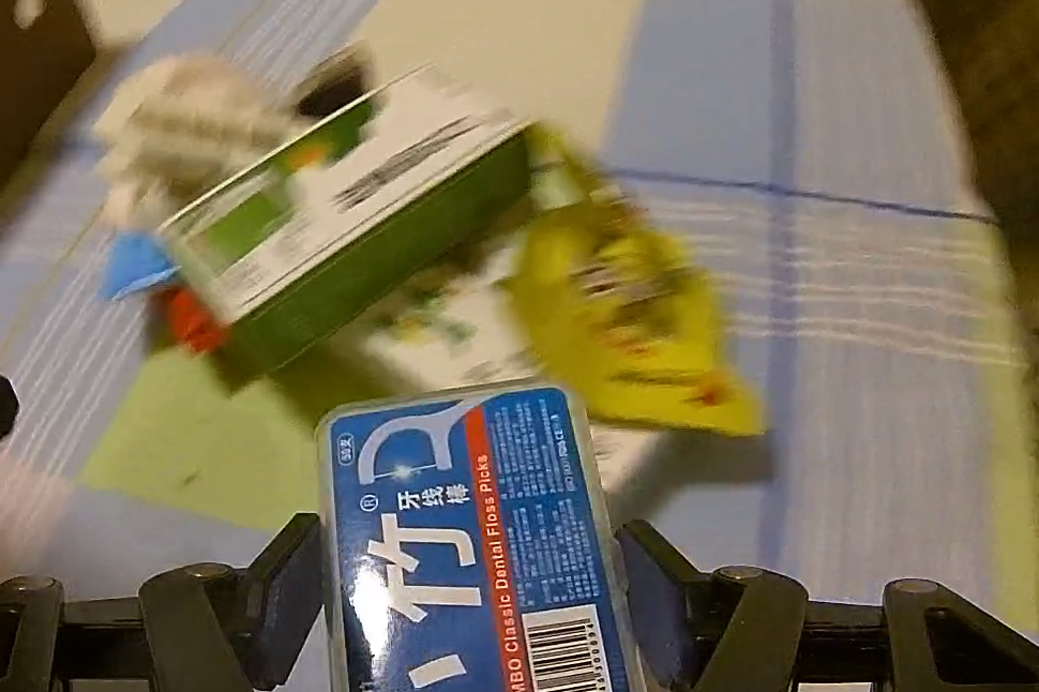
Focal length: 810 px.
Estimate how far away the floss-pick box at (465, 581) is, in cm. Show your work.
Physical span ≈ 4.4 cm
Endpoints: (334, 594), (609, 568)
Span in pixels = √((609 - 334)² + (594 - 568)²) = 276 px
Depth = focal length · physical span / span in pixels = 810 · 4.4 / 276 = 12.9 cm
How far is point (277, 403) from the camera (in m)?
0.27
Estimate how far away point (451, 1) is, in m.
0.41
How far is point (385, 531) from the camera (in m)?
0.13
